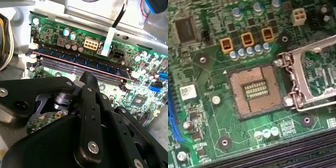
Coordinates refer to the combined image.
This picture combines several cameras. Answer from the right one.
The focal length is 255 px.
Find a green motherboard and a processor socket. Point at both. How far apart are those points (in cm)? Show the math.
Green motherboard: at (210, 118), depth ≈ 22.2 cm
Processor socket: at (252, 88), depth ≈ 22.3 cm
Offset in the image plane ≈ 4.5 cm
Depth offset = 22.3 − 22.2 = 0.1 cm
Total distance = √(offset in the image plane² + depth offset²) = √(4.5² + 0.1²) = 4.5 cm
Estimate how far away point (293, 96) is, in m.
0.221
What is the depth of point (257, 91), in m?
0.224
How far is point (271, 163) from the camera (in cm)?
21.8
